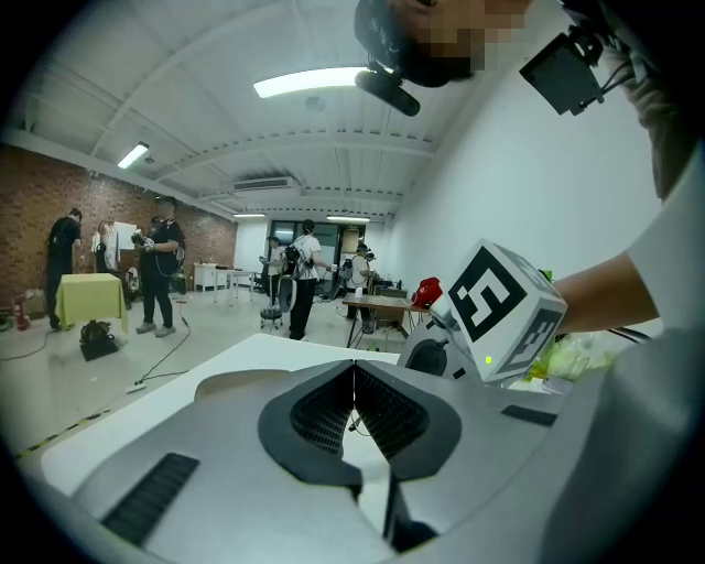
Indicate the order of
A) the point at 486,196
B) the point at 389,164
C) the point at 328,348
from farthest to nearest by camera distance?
the point at 389,164 → the point at 486,196 → the point at 328,348

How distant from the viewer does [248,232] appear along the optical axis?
4481 mm

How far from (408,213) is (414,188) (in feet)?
1.726

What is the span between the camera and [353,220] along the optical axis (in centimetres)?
456.2

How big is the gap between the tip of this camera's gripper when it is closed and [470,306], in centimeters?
8.6

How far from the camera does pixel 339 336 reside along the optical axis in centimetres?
251.2

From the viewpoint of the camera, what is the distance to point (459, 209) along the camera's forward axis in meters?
1.376

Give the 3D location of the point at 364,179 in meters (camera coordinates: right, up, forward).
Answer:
(0.227, 2.109, 3.113)

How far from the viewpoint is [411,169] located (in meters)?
2.534

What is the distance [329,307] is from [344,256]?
4.947 ft

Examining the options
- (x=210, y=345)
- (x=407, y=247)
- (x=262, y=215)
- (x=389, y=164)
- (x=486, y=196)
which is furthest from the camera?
(x=262, y=215)

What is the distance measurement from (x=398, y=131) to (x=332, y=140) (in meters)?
0.897

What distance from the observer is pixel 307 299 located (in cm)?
211.2

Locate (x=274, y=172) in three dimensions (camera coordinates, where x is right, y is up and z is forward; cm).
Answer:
(-161.2, 226.4, 291.8)

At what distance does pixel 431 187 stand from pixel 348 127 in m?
1.409

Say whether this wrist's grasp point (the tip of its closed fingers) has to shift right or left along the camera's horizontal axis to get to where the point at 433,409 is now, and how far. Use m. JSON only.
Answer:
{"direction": "right", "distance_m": 0.026}

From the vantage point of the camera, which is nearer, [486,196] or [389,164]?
[486,196]

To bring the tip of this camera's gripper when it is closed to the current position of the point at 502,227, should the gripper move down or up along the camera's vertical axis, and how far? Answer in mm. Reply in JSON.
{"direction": "up", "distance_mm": 405}

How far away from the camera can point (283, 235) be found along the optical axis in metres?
4.600

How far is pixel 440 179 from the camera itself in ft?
5.864

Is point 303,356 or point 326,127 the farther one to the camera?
point 326,127

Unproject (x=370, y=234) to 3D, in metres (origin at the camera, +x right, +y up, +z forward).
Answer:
(0.498, 1.344, 4.593)

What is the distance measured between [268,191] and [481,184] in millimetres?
3746

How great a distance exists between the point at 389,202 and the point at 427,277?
245.9 centimetres

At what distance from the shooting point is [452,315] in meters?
0.132

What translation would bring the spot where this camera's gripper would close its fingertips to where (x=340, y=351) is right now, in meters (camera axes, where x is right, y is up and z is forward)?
(-0.044, -0.155, 0.363)

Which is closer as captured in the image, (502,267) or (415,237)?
(502,267)
